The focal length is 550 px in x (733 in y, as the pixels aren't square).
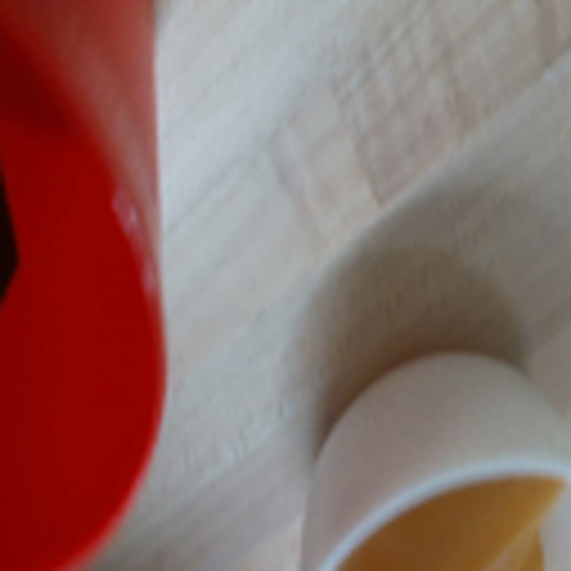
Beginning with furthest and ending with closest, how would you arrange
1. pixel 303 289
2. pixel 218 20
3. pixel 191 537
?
pixel 191 537 → pixel 303 289 → pixel 218 20

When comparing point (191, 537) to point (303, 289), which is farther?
point (191, 537)

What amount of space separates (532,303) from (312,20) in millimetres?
106

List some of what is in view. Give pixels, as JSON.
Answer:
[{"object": "red cup", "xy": [78, 312]}]

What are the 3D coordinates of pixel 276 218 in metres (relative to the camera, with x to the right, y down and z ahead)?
(-0.003, -0.015, 0.162)

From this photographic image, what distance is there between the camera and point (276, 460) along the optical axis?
0.21m

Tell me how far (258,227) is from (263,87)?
3.2 centimetres

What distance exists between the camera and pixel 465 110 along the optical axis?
0.500 feet

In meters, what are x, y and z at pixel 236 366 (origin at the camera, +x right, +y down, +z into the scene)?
(-0.017, 0.020, 0.186)

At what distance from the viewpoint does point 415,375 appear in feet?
0.56

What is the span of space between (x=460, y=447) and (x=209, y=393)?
0.280 ft

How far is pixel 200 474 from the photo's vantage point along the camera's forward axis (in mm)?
209

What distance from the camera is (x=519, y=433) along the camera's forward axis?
14.6 cm

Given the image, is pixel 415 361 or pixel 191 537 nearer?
pixel 415 361

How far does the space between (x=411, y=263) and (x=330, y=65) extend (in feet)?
0.18

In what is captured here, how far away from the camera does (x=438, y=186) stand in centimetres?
16.3

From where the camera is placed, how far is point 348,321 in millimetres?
183

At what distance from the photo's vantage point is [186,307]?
0.17m
